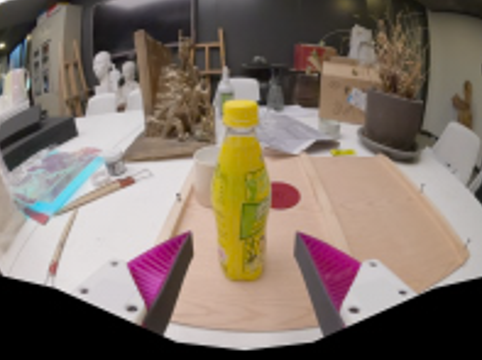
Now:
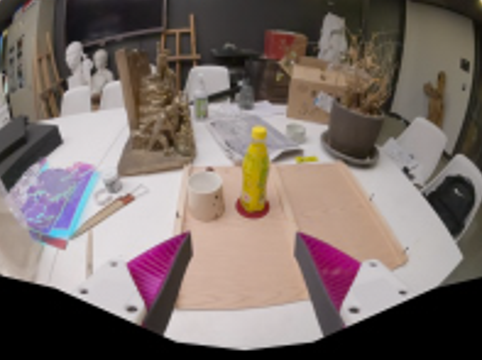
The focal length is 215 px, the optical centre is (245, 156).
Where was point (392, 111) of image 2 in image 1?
[424, 128]
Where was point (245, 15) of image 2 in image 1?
[274, 30]
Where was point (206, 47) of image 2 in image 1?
[236, 63]
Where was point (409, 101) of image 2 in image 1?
[440, 115]
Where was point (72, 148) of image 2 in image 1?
[85, 138]
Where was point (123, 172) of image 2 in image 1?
[130, 157]
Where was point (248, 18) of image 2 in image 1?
[276, 33]
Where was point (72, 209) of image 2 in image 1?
[63, 185]
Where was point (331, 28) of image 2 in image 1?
[359, 39]
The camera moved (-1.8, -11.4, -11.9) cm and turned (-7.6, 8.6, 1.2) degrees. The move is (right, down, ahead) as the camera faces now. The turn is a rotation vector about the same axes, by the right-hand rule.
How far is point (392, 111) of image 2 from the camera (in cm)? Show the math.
Same point in image 1: (424, 128)
Lens distortion: too large to triangulate
Estimated depth: about 361.9 cm
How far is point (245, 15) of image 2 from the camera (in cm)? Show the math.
Same point in image 1: (274, 30)
Lens distortion: too large to triangulate
Estimated depth: about 215.7 cm
